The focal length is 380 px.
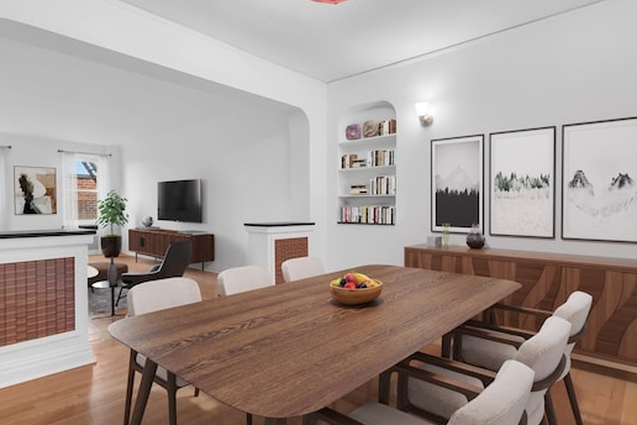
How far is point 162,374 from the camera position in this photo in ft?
5.66

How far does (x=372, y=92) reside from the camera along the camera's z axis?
4.38 m

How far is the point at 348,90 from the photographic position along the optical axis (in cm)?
459

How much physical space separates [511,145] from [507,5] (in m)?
1.13

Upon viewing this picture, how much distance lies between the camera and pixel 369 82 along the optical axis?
14.4ft

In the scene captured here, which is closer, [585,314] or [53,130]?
[585,314]

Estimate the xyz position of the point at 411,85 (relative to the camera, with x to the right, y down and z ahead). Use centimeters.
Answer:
(97, -134, 409)

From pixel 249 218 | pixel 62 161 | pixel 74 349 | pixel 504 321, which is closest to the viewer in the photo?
pixel 74 349

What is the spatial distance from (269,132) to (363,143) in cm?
160

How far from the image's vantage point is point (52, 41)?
2.51 metres

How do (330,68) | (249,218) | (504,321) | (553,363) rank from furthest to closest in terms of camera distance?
1. (249,218)
2. (330,68)
3. (504,321)
4. (553,363)

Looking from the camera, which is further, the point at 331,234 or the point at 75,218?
the point at 75,218

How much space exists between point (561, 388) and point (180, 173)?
6.52 metres

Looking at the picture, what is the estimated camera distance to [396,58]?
4.05 meters

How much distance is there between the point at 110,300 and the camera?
4.35 meters

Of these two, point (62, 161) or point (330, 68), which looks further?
point (62, 161)

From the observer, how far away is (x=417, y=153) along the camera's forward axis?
409cm

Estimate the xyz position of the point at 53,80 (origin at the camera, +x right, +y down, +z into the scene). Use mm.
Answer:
(-3193, -1585, 4298)

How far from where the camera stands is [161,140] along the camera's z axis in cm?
764

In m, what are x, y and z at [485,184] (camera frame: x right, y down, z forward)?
(1.55, -0.26, 3.67)

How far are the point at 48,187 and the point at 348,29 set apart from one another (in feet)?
24.2

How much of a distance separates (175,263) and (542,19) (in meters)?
4.03

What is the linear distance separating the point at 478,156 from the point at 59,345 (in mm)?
3832
